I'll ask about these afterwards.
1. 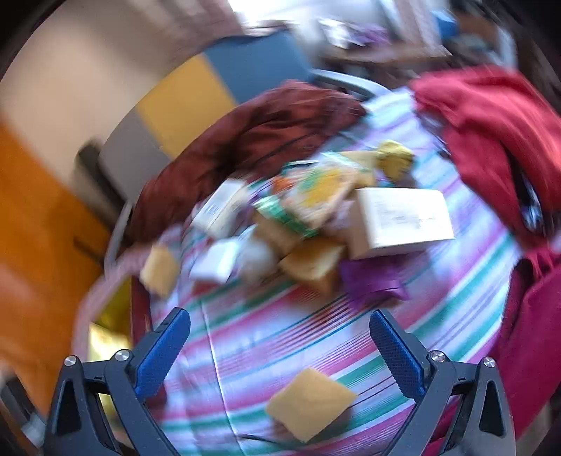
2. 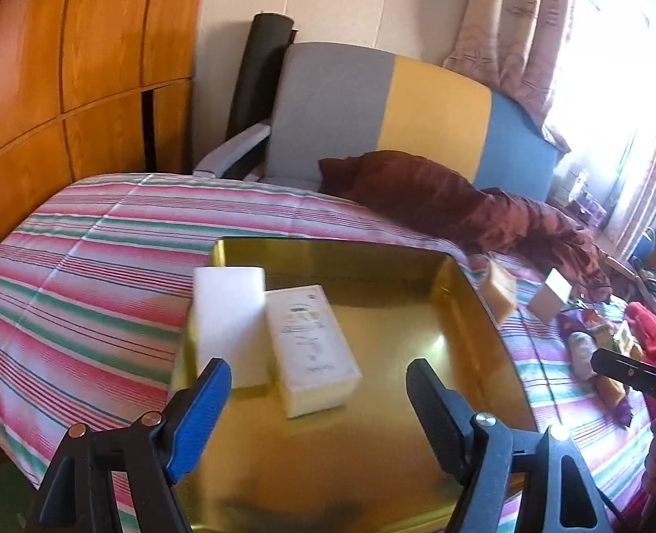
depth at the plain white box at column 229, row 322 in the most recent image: 20.5 centimetres
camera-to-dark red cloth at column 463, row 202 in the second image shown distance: 40.1 centimetres
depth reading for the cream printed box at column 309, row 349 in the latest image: 19.8 centimetres
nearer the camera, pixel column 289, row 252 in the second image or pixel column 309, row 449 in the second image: pixel column 309, row 449 in the second image
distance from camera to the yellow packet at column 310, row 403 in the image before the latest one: 14.4 centimetres
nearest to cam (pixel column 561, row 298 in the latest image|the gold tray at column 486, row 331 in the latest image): the gold tray at column 486, row 331 in the latest image
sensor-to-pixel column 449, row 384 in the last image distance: 24.6 centimetres
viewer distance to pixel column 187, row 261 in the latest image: 31.7 centimetres
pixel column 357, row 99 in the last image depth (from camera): 82.7 centimetres
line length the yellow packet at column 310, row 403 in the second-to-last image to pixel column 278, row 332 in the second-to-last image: 9.5 centimetres
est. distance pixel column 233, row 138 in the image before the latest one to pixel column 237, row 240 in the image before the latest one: 24.4 centimetres
